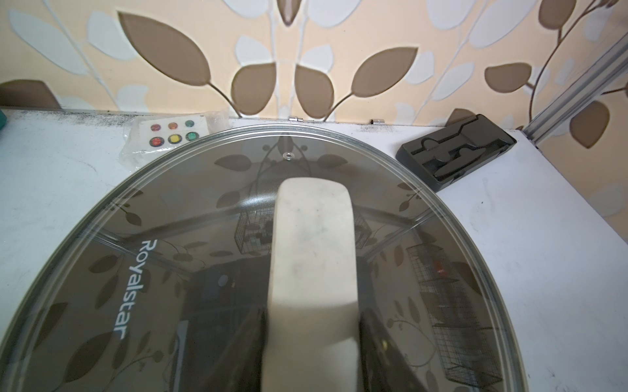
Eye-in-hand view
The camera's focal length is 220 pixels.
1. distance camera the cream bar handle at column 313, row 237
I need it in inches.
4.0 in
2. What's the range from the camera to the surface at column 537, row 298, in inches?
10.9 in
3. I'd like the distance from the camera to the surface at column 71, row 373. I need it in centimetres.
11.9 cm
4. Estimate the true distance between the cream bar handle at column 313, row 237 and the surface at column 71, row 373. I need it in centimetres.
15.2 cm
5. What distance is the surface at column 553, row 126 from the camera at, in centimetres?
50.2 cm
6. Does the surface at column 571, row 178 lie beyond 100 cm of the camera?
no
